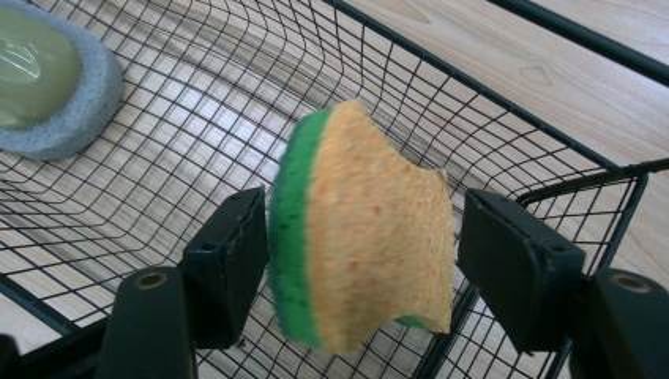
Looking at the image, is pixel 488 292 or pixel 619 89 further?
pixel 619 89

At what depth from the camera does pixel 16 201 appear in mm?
191

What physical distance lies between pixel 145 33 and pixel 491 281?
0.779 feet

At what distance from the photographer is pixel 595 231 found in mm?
192

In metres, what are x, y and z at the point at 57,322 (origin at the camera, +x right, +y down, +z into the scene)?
(-0.084, 0.041, 0.103)

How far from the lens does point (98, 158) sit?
0.197 meters

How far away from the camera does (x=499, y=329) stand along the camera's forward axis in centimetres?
18.1

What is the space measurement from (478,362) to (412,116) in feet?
0.457

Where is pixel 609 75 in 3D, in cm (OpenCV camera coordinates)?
(17.0, -7.0, 21.0)

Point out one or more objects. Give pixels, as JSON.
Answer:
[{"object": "sponge", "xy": [363, 229]}]

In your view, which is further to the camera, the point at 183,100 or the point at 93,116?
the point at 183,100

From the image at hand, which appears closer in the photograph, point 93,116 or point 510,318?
point 510,318

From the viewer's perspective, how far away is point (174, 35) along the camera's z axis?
0.214 meters

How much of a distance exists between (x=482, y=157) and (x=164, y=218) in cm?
18.3

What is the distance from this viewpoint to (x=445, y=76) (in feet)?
0.684

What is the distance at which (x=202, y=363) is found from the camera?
0.576 ft

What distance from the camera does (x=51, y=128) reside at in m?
0.177

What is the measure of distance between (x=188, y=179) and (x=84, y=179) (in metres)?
0.060
